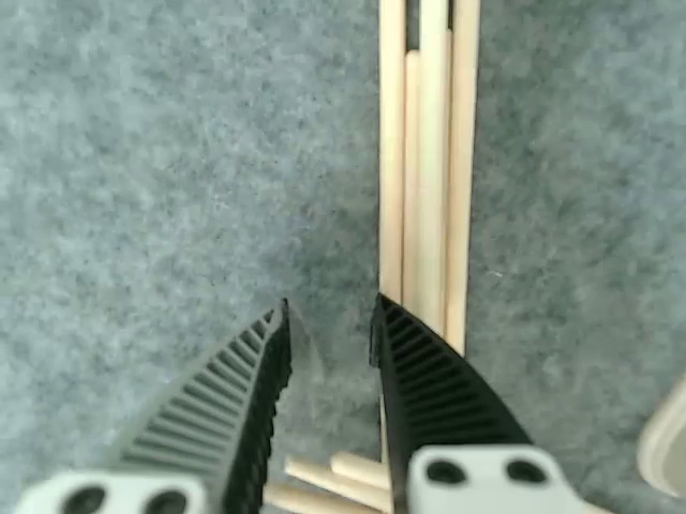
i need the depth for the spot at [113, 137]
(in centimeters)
11.0 centimeters
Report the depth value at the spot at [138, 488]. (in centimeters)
7.1 centimeters
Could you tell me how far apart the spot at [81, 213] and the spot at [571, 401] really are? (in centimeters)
14.1 centimeters
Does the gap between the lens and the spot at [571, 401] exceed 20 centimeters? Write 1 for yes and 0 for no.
0
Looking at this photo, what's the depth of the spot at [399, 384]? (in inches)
3.8 inches
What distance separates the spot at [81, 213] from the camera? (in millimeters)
113 millimeters
